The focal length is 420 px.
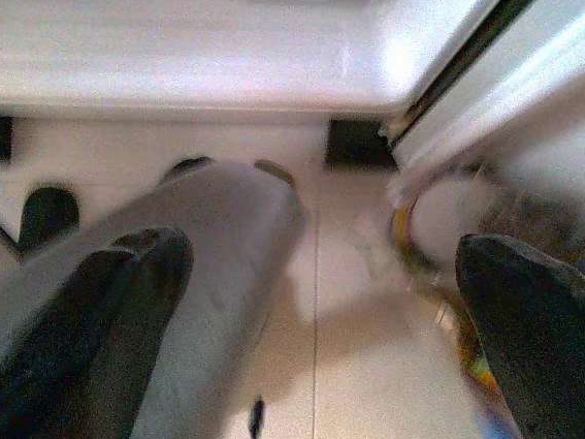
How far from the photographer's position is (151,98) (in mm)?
424

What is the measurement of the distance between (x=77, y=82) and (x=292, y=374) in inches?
17.11

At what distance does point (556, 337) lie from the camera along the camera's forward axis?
6.7 centimetres

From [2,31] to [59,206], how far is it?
7.87 inches

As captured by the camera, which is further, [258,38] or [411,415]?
[411,415]

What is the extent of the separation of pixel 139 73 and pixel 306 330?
37.1cm

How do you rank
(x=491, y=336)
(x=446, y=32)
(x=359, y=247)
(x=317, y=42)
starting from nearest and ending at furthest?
(x=491, y=336) → (x=446, y=32) → (x=317, y=42) → (x=359, y=247)

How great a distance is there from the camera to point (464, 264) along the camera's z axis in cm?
9.7

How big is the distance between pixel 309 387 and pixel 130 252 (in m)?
0.540

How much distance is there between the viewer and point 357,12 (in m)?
0.395

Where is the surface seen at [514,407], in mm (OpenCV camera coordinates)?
(43, 36, 80)

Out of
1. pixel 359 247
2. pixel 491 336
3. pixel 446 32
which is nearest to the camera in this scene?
pixel 491 336

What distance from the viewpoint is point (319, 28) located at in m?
0.407

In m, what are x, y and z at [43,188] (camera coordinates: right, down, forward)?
(-0.311, -0.039, 0.529)

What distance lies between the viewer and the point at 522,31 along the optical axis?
206mm

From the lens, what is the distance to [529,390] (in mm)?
74

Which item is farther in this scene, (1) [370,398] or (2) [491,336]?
(1) [370,398]

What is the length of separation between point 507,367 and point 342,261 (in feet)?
1.541

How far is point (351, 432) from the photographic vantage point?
56.7cm

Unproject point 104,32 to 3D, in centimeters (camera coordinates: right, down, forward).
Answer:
(-19.2, -19.1, 42.6)

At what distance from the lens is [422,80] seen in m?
0.356

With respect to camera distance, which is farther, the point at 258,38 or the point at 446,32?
the point at 258,38
